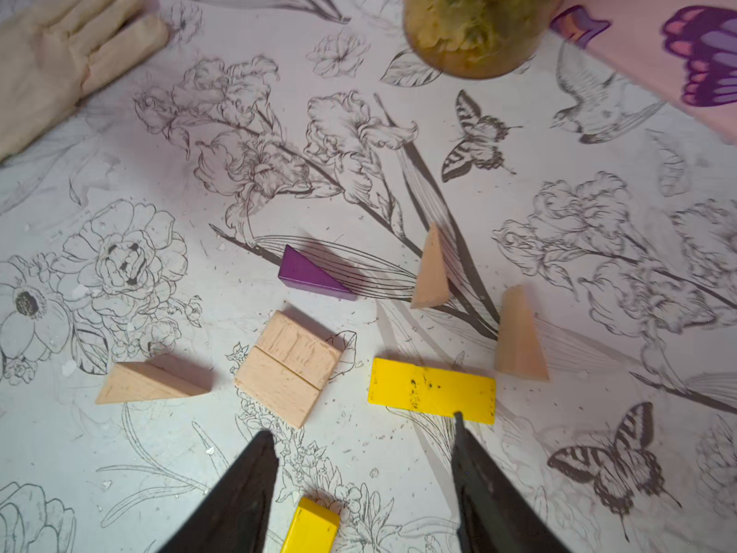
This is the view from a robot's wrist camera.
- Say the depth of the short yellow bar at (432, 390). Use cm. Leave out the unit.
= 23
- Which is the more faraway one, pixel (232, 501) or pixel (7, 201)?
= pixel (7, 201)
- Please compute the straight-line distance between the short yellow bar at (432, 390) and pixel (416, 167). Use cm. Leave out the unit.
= 18
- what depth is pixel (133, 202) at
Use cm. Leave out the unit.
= 27
